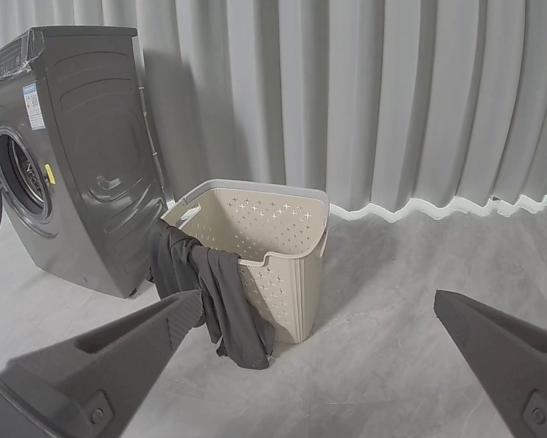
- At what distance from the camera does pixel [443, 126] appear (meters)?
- Somewhere near 0.837 m.
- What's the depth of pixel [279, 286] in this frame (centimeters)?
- Around 53.2 cm.
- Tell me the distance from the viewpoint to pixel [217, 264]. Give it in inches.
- The camera is 20.4 in from pixel [217, 264].
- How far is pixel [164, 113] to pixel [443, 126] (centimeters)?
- My estimate is 119.6 cm.
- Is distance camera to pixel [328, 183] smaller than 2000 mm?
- yes
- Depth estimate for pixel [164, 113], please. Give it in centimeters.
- It's about 98.8 cm away.
